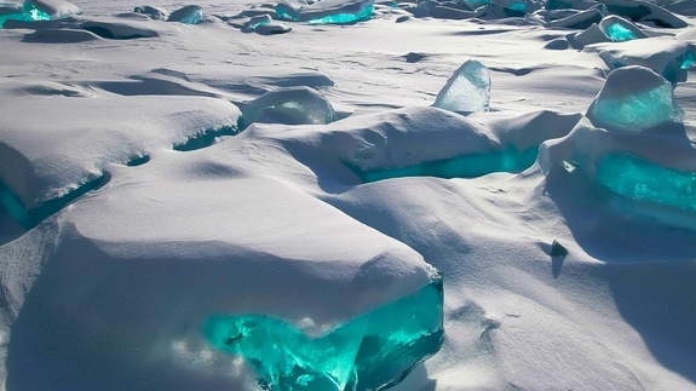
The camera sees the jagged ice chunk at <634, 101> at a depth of 3.17 m.
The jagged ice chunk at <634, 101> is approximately 0.45 m in width.
